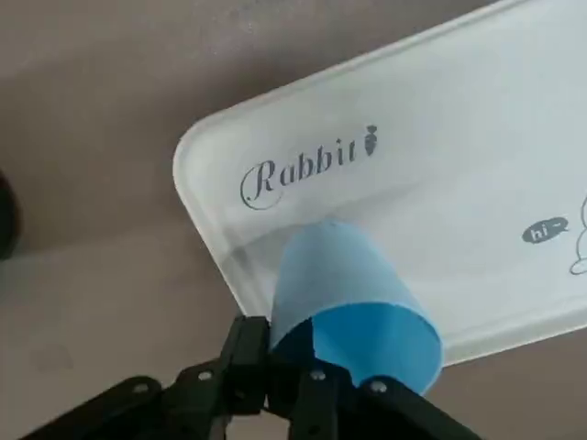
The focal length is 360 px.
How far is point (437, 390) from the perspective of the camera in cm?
28.6

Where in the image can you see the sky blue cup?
(353, 293)

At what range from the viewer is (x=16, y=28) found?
0.17 meters

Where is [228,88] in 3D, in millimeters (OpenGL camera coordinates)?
(-36, 72, -188)

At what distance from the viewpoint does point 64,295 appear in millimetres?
241

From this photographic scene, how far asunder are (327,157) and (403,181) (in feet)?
0.16

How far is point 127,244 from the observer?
0.23 meters

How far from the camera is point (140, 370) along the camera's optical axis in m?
0.27

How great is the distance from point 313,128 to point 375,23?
0.06 m

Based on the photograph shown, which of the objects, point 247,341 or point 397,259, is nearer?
point 247,341

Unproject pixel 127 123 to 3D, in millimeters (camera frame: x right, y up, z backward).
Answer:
(-93, 55, -194)

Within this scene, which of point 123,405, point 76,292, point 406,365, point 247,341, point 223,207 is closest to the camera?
point 123,405

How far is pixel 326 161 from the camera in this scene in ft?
0.67

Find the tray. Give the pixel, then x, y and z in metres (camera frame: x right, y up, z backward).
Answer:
(459, 183), at (0.098, 0.024, -0.212)

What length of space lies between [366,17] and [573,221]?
0.18 metres

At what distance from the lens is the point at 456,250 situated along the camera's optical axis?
0.760 feet

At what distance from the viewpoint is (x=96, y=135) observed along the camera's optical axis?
19.7 centimetres

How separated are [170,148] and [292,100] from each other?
0.243ft

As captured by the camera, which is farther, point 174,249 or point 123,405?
point 174,249
